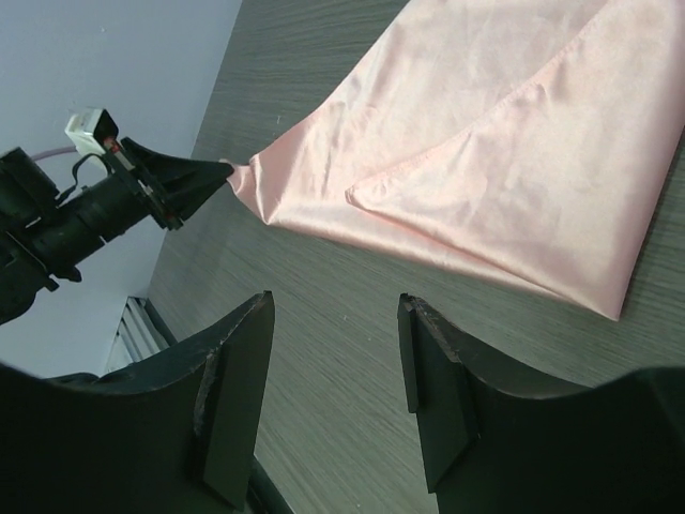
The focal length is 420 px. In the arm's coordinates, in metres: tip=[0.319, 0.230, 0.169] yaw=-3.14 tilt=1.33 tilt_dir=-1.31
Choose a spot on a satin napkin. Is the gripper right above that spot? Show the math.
Satin napkin: at (496, 145)
Where the gripper would land: (520, 348)
Error right in the image: about 0.006 m (measured in the arm's xy plane; from this camera angle, the point appears left of the landing spot)
Error up in the image: about 0.136 m
Image right, in the arm's axes = (cos(yaw), sin(yaw)) = (cos(-3.14), sin(-3.14)) = (-1.000, -0.002)
Image up, in the arm's axes = (-sin(yaw), cos(yaw)) = (0.002, -1.000)
Move = error right * image right + error up * image up = 0.006 * (-1.000, -0.002) + 0.136 * (0.002, -1.000) = (-0.006, -0.136) m
Goal = tip + move = (0.319, 0.230) + (-0.006, -0.136) = (0.313, 0.094) m
Length of the move = sqrt((-0.006)^2 + (-0.136)^2) = 0.136 m
Lined up (within 0.02 m)? 0.136 >= 0.02, so no
